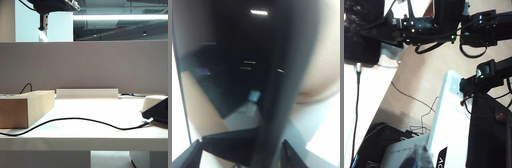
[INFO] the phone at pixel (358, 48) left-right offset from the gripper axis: 0.15m left.
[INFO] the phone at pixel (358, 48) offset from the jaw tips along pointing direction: 0.26m.
